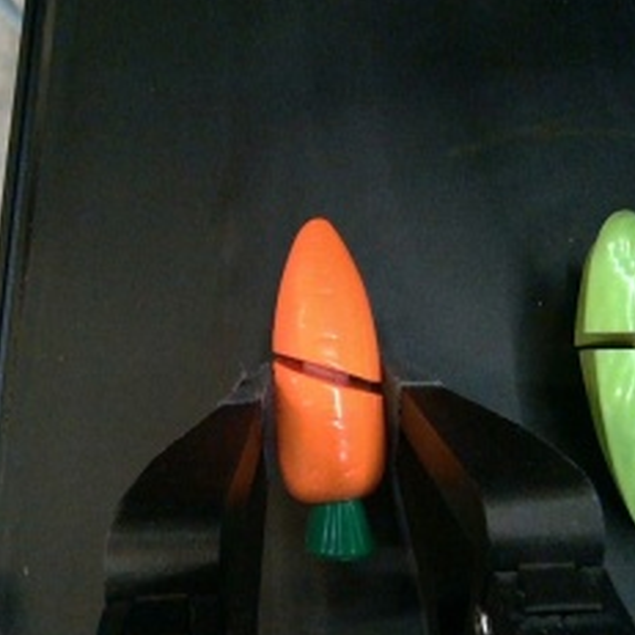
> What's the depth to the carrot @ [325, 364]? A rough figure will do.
0.13 meters
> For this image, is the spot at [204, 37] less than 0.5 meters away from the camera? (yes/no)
yes
